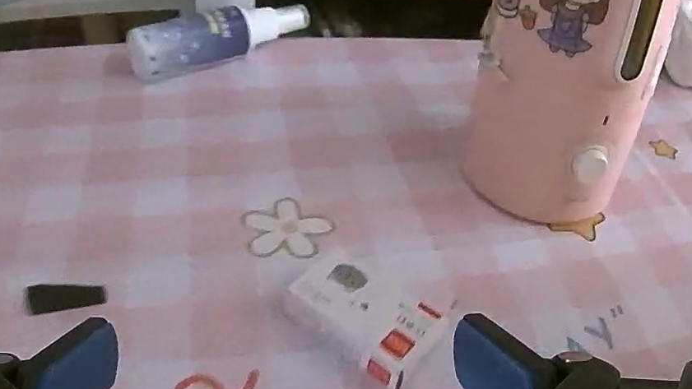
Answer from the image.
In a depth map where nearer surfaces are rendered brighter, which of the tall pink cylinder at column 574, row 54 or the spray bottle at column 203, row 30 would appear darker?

The spray bottle

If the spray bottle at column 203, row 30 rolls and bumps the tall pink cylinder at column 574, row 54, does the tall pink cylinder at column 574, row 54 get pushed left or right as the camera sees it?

Right

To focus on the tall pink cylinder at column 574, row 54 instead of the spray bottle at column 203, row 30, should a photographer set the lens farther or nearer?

Nearer

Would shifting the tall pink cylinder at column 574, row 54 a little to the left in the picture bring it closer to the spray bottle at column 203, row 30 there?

Yes

